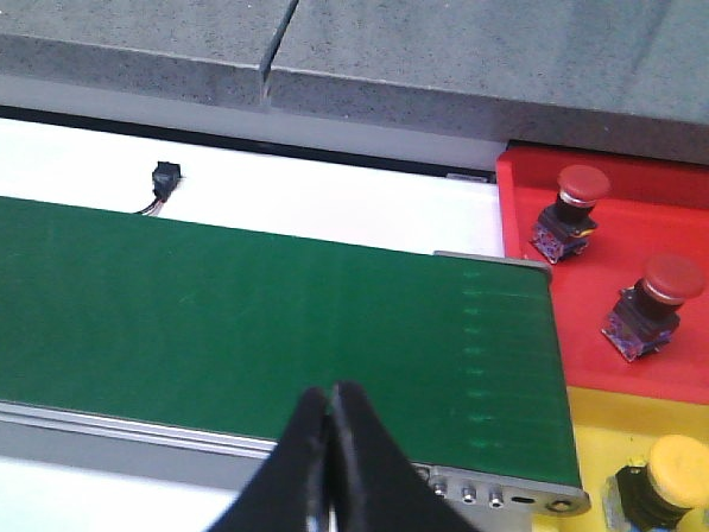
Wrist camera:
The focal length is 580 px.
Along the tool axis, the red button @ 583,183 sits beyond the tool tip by 13.3 inches.
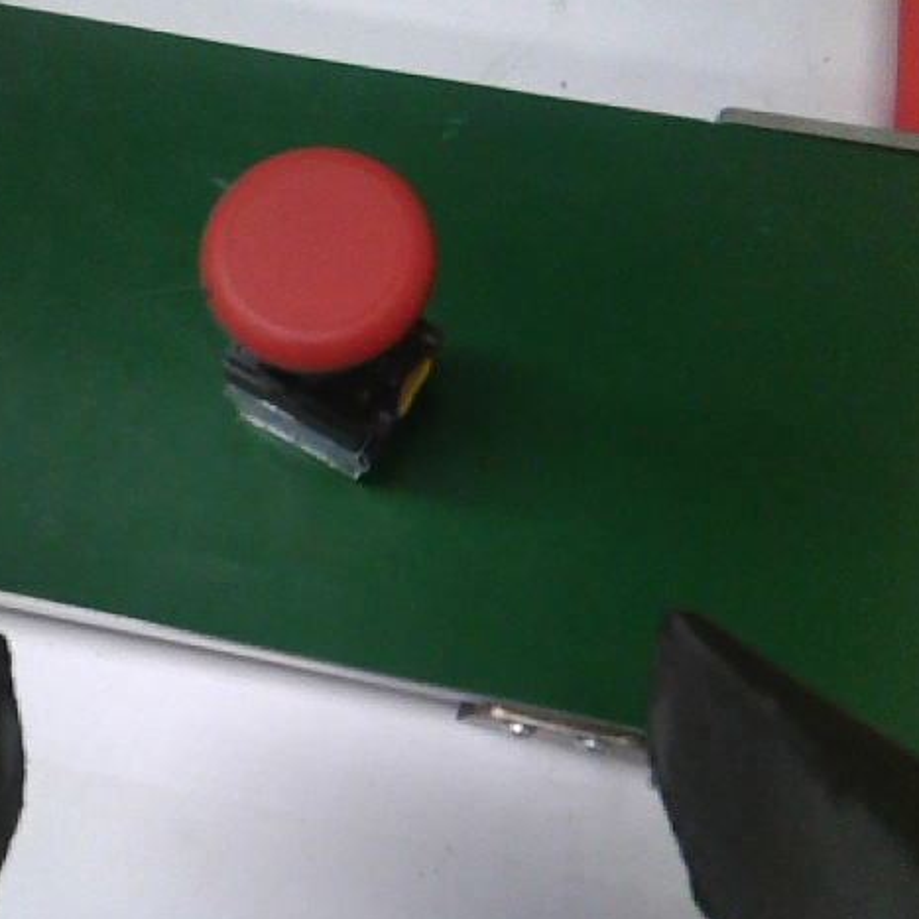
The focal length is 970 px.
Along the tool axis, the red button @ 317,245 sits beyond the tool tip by 2.3 inches.
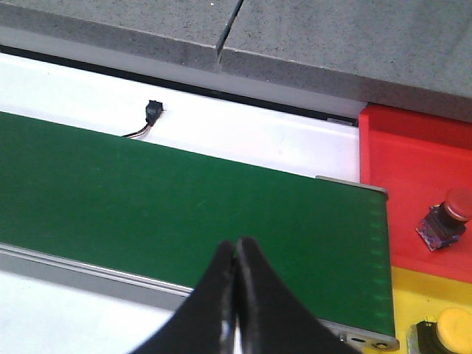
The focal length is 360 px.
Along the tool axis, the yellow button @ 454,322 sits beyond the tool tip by 5.6 inches.
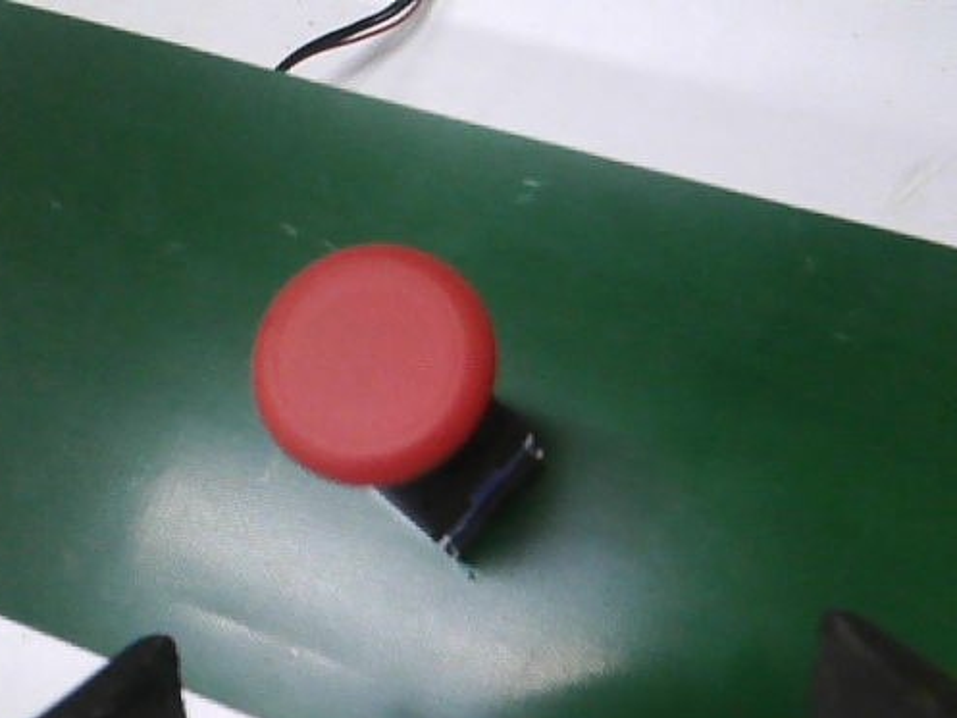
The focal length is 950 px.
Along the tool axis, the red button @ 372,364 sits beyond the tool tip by 1.5 inches.
